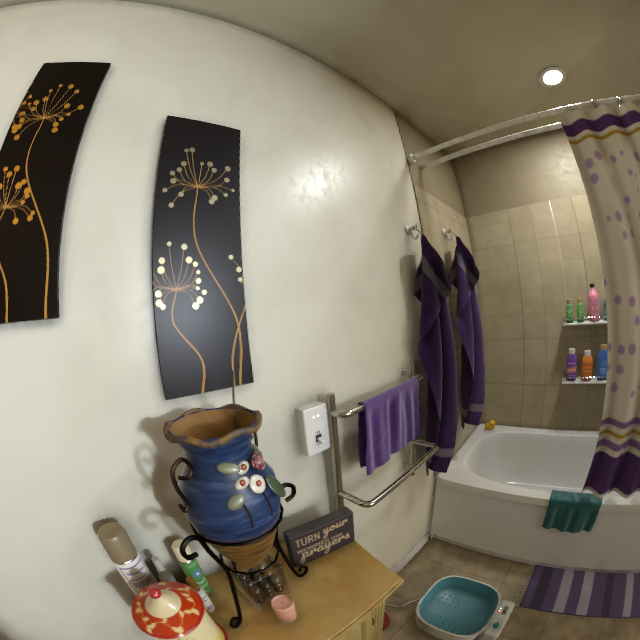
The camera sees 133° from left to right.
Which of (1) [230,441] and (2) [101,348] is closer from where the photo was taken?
(1) [230,441]

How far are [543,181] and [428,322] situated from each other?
1.36m

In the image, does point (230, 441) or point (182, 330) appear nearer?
point (230, 441)

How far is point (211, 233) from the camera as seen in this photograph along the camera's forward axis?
52.4cm

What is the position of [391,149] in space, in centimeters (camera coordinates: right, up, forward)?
(32.7, 77.9, 106.4)

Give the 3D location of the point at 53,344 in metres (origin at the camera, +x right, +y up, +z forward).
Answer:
(-0.467, -0.043, 0.321)

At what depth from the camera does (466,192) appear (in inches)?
63.01

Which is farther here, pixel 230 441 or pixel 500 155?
pixel 500 155

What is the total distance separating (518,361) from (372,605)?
5.379 feet

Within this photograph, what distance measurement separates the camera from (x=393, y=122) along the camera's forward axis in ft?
3.68

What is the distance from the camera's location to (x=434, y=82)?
0.89 meters

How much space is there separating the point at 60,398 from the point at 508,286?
80.99 inches

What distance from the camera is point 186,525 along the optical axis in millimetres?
440

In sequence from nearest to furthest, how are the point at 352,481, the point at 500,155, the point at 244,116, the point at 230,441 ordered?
the point at 230,441 → the point at 244,116 → the point at 352,481 → the point at 500,155

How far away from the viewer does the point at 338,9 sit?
51.6 centimetres

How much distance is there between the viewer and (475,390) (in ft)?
3.95

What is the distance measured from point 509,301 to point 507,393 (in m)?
0.61

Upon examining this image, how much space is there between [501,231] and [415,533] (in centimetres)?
186.5

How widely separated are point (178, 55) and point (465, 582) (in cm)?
222.8

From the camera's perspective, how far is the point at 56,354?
0.32m

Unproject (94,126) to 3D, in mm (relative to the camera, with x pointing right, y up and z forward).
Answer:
(-482, 413, 341)

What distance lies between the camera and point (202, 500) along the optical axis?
306 mm

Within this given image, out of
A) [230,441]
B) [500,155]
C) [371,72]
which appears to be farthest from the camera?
[500,155]
